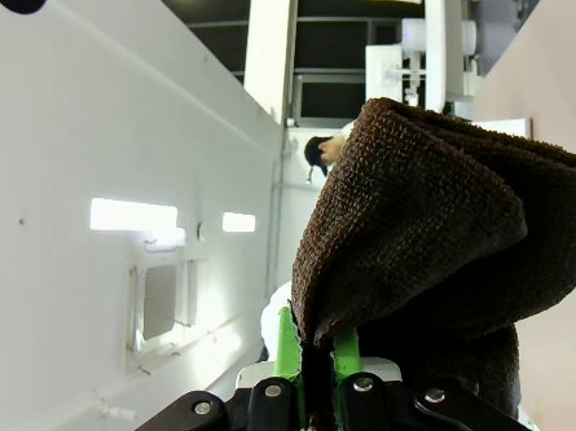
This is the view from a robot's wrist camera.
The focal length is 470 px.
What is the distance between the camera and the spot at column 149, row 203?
It's 3.058 metres away.
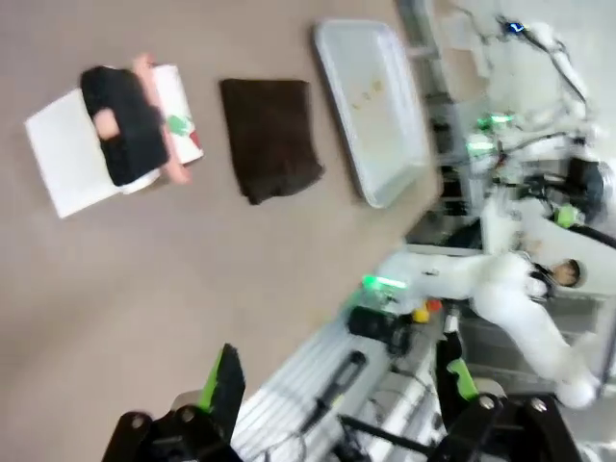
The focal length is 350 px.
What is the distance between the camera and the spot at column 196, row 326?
It's 0.399 metres away.
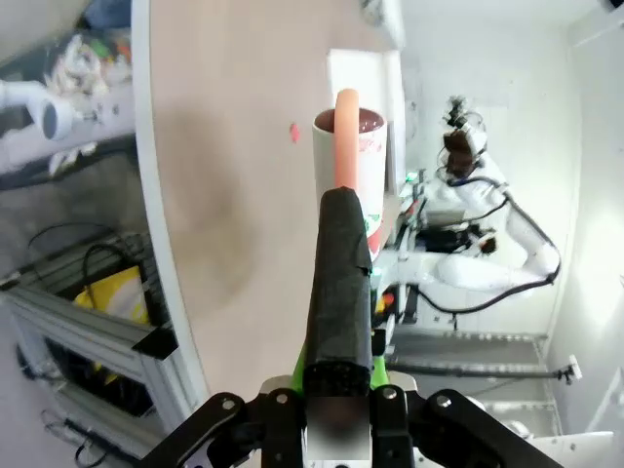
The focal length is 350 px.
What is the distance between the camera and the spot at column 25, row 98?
It's 0.239 metres away.
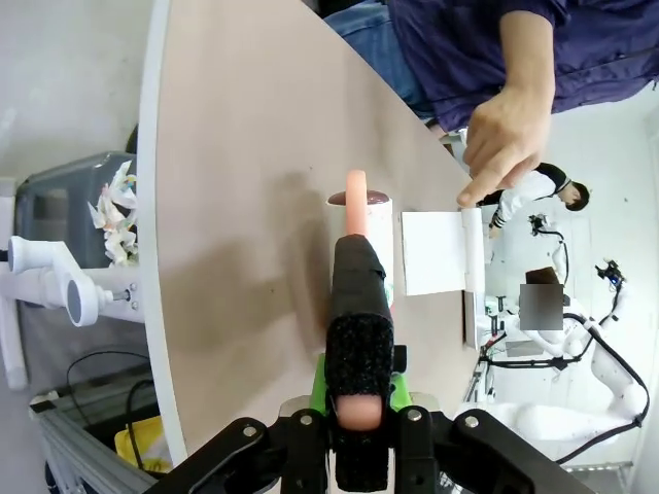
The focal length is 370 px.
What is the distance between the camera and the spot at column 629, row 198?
It's 2.831 metres away.
